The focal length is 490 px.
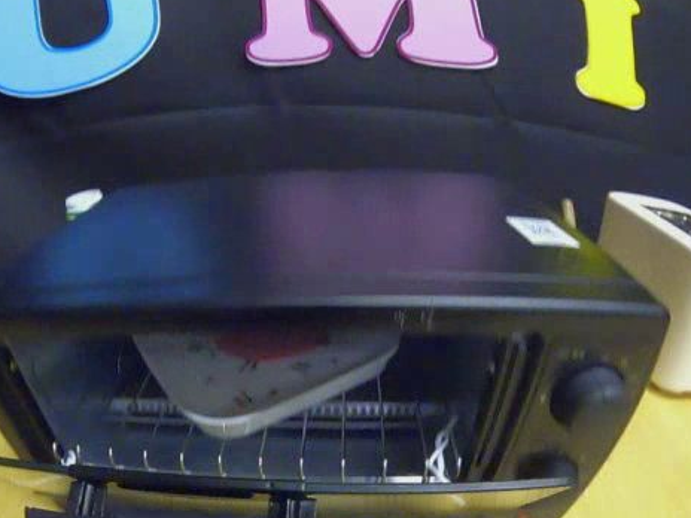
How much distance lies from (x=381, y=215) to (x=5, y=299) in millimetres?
190

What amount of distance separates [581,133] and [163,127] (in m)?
0.643

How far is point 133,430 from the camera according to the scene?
271 mm

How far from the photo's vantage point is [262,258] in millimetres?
203

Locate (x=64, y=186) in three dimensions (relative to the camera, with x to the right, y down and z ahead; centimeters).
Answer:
(-40.6, -14.8, 64.3)

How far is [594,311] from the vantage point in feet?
0.557

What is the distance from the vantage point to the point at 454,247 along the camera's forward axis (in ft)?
0.703

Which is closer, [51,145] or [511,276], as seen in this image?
[511,276]

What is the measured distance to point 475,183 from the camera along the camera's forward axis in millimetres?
340

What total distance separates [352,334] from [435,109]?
2.008 ft

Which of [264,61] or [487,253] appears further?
[264,61]

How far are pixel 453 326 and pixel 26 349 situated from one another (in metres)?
0.188

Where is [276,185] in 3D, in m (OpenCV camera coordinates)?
(-0.045, -0.059, 0.329)

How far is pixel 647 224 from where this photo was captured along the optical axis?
1.438 feet

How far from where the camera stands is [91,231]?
0.850 ft

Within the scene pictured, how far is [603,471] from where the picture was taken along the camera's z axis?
0.296 m

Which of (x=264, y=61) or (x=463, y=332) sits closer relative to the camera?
(x=463, y=332)
